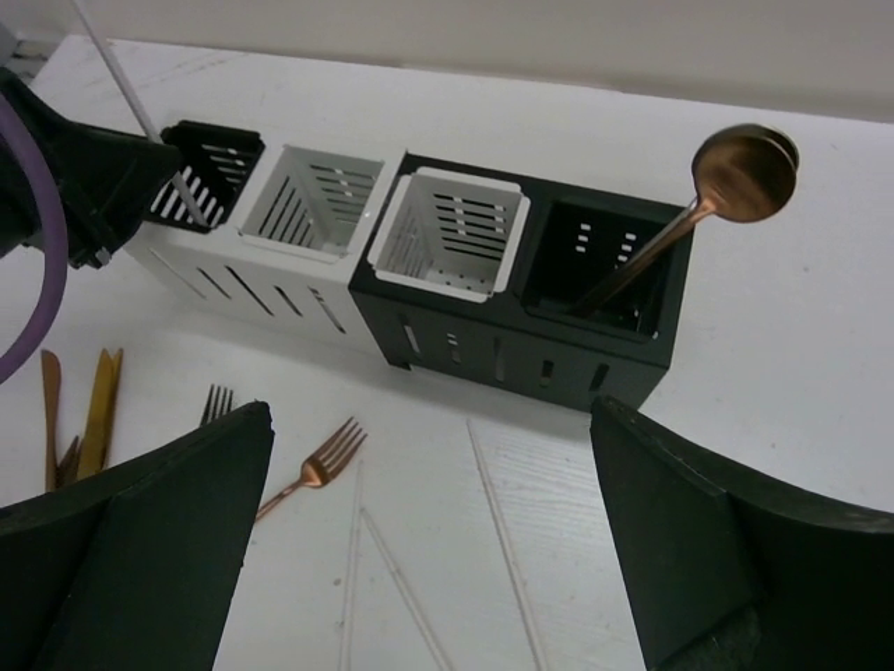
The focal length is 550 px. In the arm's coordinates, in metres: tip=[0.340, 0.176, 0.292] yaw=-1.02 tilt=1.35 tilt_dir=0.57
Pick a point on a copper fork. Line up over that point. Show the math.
Copper fork: at (327, 462)
Going straight down, the gripper lands at: (482, 541)
Error right in the image ≈ -0.116 m
Error up in the image ≈ 0.058 m
Image right, in the arm's axes = (cos(yaw), sin(yaw)) = (cos(-1.02), sin(-1.02)) = (0.523, -0.852)
Image up, in the arm's axes = (-sin(yaw), cos(yaw)) = (0.852, 0.523)
Move = error right × image right + error up × image up = -0.116 × (0.523, -0.852) + 0.058 × (0.852, 0.523) = (-0.011, 0.129) m
New position = tip + move = (0.340, 0.176) + (-0.011, 0.129) = (0.329, 0.305) m
Length of the move = √((-0.011)² + 0.129²) = 0.129 m
Lined up before moving (within 0.02 m)? 0.129 ≥ 0.02, so no
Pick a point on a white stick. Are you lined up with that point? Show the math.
White stick: at (520, 590)
Going straight down, the gripper lands at: (482, 541)
Error right in the image ≈ 0.025 m
Error up in the image ≈ -0.033 m
Image right, in the arm's axes = (cos(yaw), sin(yaw)) = (cos(-1.02), sin(-1.02)) = (0.523, -0.852)
Image up, in the arm's axes = (-sin(yaw), cos(yaw)) = (0.852, 0.523)
Move = error right × image right + error up × image up = 0.025 × (0.523, -0.852) + (-0.033) × (0.852, 0.523) = (-0.015, -0.039) m
New position = tip + move = (0.340, 0.176) + (-0.015, -0.039) = (0.325, 0.137) m
Length of the move = √((-0.015)² + (-0.039)²) = 0.042 m
Lined up (within 0.02 m)? 0.042 ≥ 0.02, so no
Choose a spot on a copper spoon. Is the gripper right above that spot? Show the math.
Copper spoon: at (746, 164)
Going straight down, the gripper lands at: (482, 541)
Error right in the image ≈ 0.148 m
Error up in the image ≈ 0.151 m
Image right, in the arm's axes = (cos(yaw), sin(yaw)) = (cos(-1.02), sin(-1.02)) = (0.523, -0.852)
Image up, in the arm's axes = (-sin(yaw), cos(yaw)) = (0.852, 0.523)
Move = error right × image right + error up × image up = 0.148 × (0.523, -0.852) + 0.151 × (0.852, 0.523) = (0.206, -0.047) m
New position = tip + move = (0.340, 0.176) + (0.206, -0.047) = (0.546, 0.129) m
Length of the move = √(0.206² + (-0.047)²) = 0.211 m
Lined up (within 0.02 m)? 0.211 ≥ 0.02, so no
